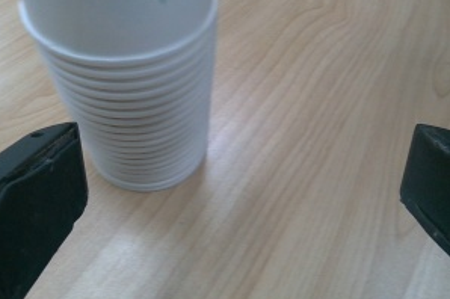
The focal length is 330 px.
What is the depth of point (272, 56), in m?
0.257
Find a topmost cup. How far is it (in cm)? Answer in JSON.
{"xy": [114, 6], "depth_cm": 9.3}
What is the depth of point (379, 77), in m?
0.255
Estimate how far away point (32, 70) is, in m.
0.229
